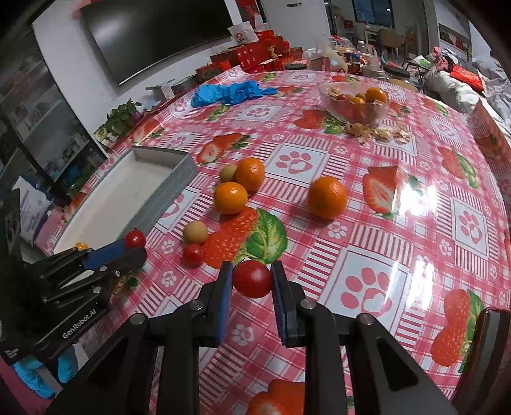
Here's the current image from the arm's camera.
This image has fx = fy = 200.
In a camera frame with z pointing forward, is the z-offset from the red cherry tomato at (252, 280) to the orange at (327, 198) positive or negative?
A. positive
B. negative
A. positive

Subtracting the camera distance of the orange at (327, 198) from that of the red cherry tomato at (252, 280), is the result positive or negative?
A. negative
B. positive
A. negative

